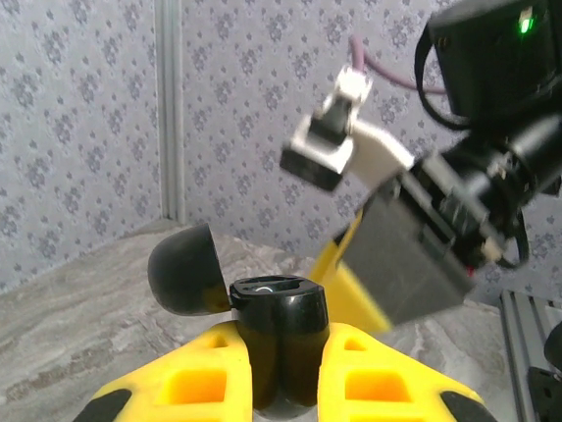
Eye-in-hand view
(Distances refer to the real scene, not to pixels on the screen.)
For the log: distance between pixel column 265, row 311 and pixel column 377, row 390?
0.026 metres

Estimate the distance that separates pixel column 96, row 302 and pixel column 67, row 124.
0.308 metres

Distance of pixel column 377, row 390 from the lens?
0.071 metres

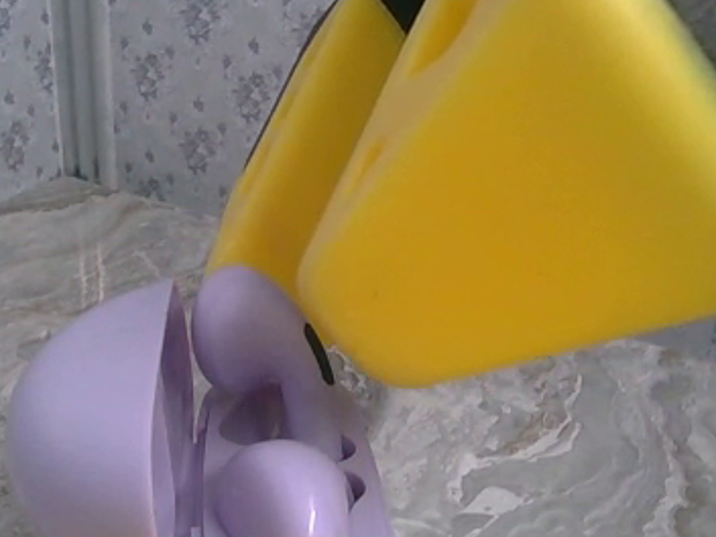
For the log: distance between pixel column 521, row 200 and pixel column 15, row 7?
0.752 metres

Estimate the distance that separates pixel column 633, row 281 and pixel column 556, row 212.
0.008 metres

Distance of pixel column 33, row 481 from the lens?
0.060 metres

